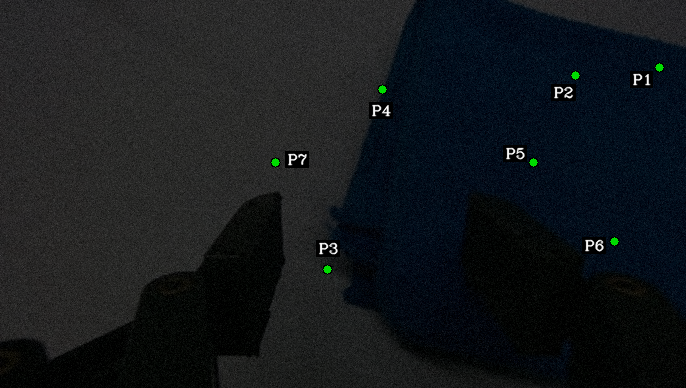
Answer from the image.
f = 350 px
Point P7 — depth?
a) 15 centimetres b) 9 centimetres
a
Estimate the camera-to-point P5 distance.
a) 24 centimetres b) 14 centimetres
b
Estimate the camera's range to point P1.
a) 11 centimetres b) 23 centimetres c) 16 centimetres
c
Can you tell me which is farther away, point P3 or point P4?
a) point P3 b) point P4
b
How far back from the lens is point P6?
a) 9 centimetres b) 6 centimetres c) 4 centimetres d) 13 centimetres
d
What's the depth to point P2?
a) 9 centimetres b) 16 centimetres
b
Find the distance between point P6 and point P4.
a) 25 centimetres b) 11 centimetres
b
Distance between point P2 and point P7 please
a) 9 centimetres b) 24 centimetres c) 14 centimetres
c
